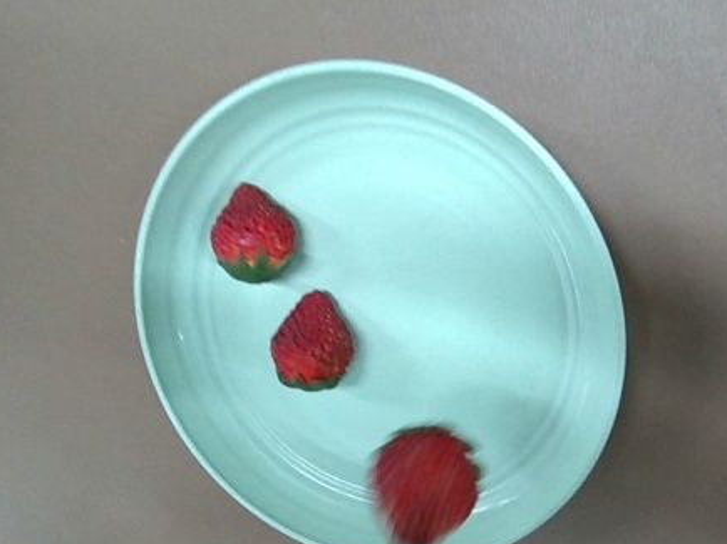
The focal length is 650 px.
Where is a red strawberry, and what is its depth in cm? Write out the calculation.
Position in the image: (255, 233)
Opposite edges: (228, 270), (277, 205)
Size in pixels = √((277 - 228)² + (270 - 205)²) = 81 px
Physical size ≈ 3.2 cm
Distance = focal length · physical size / size in pixels = 650 · 3.2 / 81 = 25.7 cm
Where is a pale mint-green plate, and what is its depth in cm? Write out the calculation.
Position in the image: (459, 253)
Opposite edges: (192, 127), (565, 500)
Size in pixels = √((565 - 192)² + (500 - 127)²) = 528 px
Physical size ≈ 19.5 cm
Distance = focal length · physical size / size in pixels = 650 · 19.5 / 528 = 24.0 cm
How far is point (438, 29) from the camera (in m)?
0.229
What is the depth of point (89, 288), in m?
0.306
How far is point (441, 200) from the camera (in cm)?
24.3
